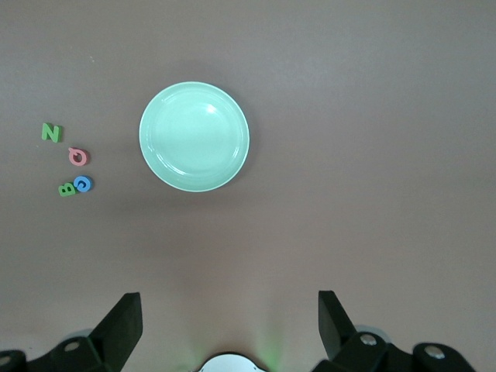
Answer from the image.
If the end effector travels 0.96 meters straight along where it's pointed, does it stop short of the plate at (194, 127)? No
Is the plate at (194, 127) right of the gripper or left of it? Left
